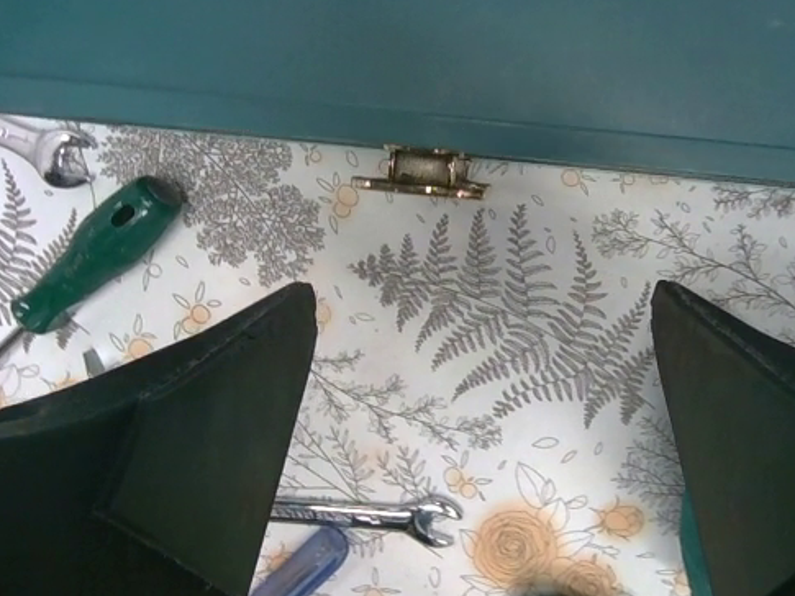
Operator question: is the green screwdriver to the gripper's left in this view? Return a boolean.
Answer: True
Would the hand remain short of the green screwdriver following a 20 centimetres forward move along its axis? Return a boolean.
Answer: False
